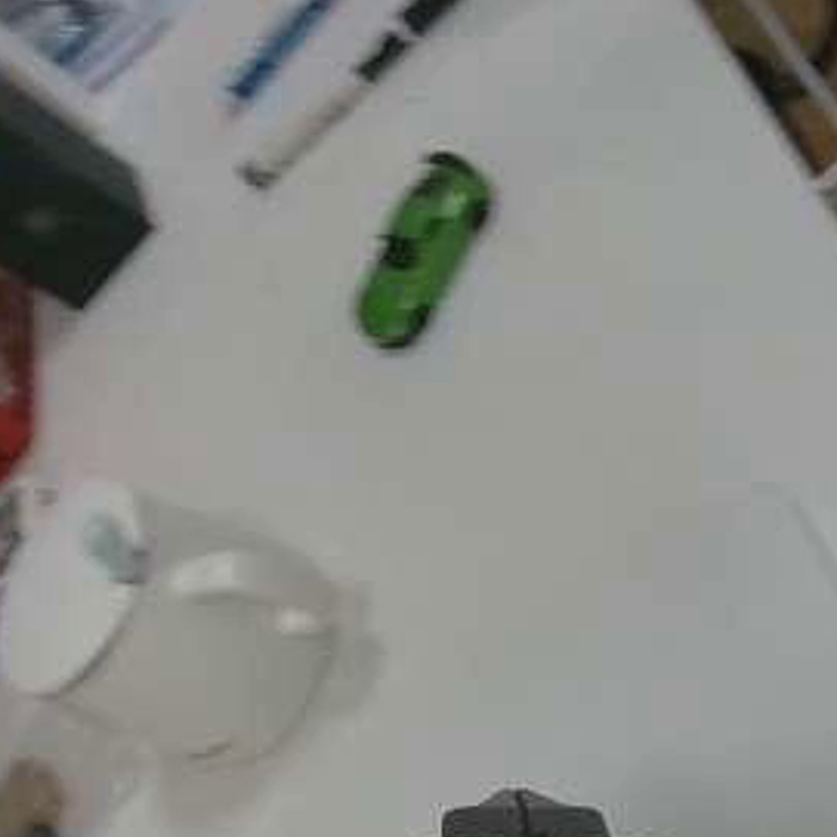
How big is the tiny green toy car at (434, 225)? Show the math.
True span ~ 8.0 cm
Edges: (372, 337), (469, 165)
Span in pixels = sqrt((469 - 372)**2 + (337 - 165)**2) = 197 px
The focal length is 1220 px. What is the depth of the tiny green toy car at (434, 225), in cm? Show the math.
Distance from the camera = focal length * true span / span in pixels = 1220 * 8.0 / 197 = 49.5 cm
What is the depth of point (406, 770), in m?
0.428
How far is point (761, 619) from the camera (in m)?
0.362
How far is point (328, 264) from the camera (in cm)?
57.2
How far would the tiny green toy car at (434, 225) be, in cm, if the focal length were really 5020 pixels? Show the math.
Distance from the camera = focal length * true span / span in pixels = 5020 * 8.0 / 197 = 203.9 cm
